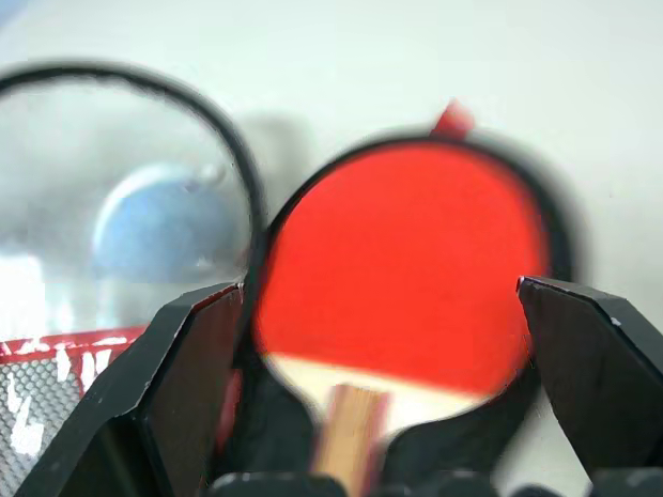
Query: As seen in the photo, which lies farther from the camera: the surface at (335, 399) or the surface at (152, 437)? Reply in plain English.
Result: I think the surface at (335, 399).
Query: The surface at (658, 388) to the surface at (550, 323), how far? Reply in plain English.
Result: roughly 2.9 centimetres
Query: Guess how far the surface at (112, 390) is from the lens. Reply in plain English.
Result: Somewhere near 6.1 centimetres.
